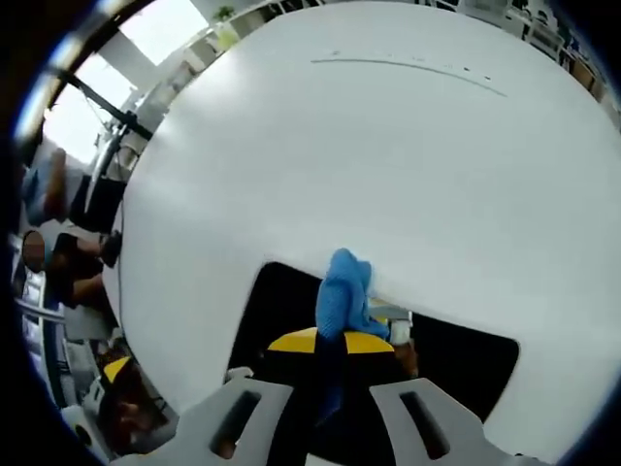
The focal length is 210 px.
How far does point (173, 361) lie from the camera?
174 millimetres

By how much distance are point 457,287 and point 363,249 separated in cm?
7.8

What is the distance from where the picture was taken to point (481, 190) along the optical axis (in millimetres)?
130

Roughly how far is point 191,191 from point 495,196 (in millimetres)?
335

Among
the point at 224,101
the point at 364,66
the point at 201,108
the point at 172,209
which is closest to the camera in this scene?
the point at 364,66

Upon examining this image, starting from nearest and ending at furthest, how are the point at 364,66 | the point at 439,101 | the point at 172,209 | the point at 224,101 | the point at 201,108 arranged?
the point at 439,101 < the point at 364,66 < the point at 172,209 < the point at 224,101 < the point at 201,108

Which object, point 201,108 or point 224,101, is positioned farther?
point 201,108

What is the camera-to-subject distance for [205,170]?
0.23 meters

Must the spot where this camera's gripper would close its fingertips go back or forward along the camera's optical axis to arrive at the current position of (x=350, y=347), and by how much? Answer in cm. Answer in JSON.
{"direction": "back", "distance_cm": 4.1}

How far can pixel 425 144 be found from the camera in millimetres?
154

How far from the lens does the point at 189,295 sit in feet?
0.61

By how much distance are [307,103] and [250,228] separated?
0.16m

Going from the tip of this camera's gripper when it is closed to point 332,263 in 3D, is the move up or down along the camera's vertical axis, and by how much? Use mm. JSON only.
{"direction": "up", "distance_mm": 40}

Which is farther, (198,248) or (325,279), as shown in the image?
(198,248)

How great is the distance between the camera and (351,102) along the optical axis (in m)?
0.19

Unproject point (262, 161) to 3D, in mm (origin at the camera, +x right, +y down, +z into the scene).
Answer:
(-62, -80, 199)

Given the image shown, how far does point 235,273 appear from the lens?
0.571ft

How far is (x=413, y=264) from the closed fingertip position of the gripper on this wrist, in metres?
0.07

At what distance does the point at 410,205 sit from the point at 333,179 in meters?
0.07

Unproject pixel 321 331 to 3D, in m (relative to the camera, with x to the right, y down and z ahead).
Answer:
(0.000, 0.051, 0.103)

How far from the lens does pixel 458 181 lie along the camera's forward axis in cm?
13.8

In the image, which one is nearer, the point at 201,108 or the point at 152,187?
the point at 152,187

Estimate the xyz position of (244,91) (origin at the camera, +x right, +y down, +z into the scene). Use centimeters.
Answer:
(-13.1, -24.6, 26.3)

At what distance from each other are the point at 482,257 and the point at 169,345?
1.134ft

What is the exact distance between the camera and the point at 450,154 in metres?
0.14

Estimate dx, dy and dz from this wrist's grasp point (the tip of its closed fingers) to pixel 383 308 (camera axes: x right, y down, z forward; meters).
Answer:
(0.030, -0.008, 0.000)

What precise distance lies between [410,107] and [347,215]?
0.14m
